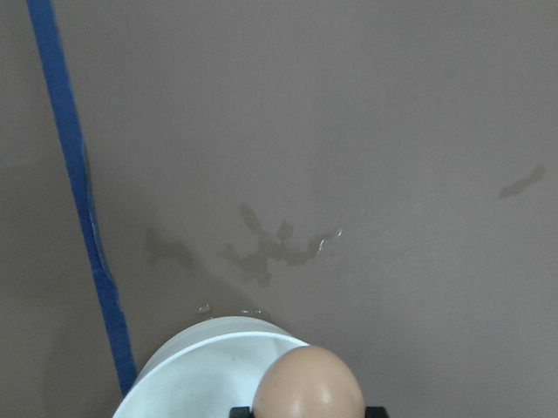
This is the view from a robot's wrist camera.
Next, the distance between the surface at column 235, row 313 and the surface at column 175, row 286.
3.7 centimeters.
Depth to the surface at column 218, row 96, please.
20.1 centimeters.
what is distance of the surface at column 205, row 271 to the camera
21.5 centimeters.
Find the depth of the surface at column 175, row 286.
21.2 centimeters.
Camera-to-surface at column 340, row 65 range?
21.5 centimeters.
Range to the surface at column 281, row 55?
20.6 centimeters.
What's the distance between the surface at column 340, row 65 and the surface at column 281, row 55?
3.3 centimeters.
